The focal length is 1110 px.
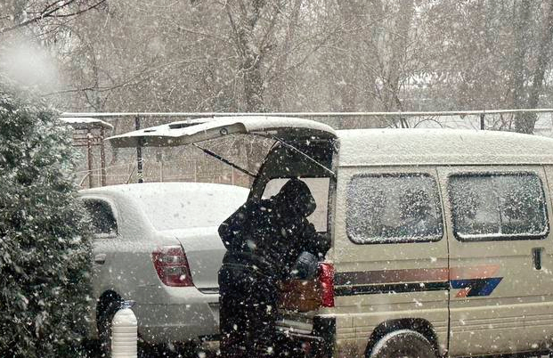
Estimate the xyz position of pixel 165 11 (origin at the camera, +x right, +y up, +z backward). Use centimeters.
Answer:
(-240, 362, -2416)

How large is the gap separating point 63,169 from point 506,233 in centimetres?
350

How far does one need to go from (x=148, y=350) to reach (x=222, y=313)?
2492 millimetres

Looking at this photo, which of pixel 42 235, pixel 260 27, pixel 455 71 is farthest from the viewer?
pixel 455 71

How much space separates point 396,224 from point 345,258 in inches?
22.2

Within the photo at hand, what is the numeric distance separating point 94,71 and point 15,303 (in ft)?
64.6

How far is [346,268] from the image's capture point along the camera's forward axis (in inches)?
320

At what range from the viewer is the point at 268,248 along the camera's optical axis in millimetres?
8567

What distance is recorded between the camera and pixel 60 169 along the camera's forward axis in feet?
27.5

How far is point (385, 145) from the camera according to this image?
8501 millimetres

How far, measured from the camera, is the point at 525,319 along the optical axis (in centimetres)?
891

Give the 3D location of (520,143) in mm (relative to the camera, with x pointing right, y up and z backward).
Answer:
(2034, 293, -9234)

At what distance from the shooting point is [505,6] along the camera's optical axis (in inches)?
1179

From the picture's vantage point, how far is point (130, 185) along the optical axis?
10.7m

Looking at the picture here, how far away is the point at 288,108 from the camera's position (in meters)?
24.3

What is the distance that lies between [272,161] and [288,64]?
14.6m

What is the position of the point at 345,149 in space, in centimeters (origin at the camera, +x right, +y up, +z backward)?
(51, 22, -833)

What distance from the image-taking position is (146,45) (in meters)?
26.1

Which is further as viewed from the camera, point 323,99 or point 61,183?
point 323,99

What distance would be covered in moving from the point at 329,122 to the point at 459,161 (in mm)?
14238

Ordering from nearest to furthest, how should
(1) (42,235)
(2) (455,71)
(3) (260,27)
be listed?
(1) (42,235) → (3) (260,27) → (2) (455,71)

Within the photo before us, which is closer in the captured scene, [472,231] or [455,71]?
[472,231]

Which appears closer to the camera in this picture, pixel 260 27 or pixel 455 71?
pixel 260 27
